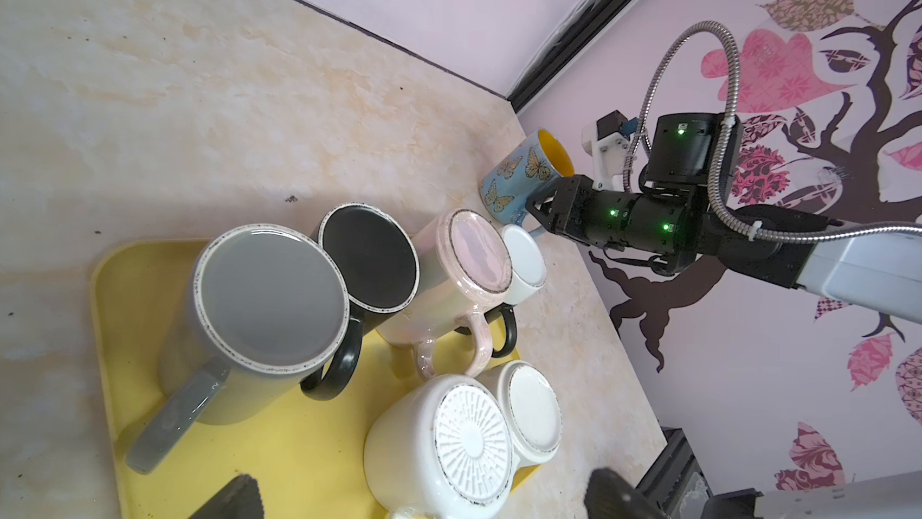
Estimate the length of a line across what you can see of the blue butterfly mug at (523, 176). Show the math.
Actual size ≈ 7.0 cm
Edges: (505, 157), (540, 193)
Apparent size = √((540 - 505)² + (193 - 157)²) = 50 px
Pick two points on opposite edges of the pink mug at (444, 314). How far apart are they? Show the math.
Actual size ≈ 14.4 cm
Edges: (420, 375), (484, 217)
Apparent size = √((484 - 420)² + (375 - 217)²) = 170 px
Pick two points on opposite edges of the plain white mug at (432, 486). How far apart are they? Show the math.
Actual size ≈ 10.2 cm
Edges: (376, 499), (511, 469)
Apparent size = √((511 - 376)² + (499 - 469)²) = 138 px
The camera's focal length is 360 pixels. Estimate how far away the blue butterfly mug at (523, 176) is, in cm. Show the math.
Distance from the camera = focal length × actual size / apparent size = 360 × 7.0 / 50 = 50.4 cm
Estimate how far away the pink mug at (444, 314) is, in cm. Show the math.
Distance from the camera = focal length × actual size / apparent size = 360 × 14.4 / 170 = 30.5 cm
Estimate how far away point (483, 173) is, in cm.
60.1
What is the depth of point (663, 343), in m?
0.691
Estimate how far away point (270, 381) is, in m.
0.168
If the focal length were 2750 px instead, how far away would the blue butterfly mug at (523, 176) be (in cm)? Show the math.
Distance from the camera = focal length × actual size / apparent size = 2750 × 7.0 / 50 = 385.0 cm
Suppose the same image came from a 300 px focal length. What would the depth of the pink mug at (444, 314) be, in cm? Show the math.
Distance from the camera = focal length × actual size / apparent size = 300 × 14.4 / 170 = 25.4 cm
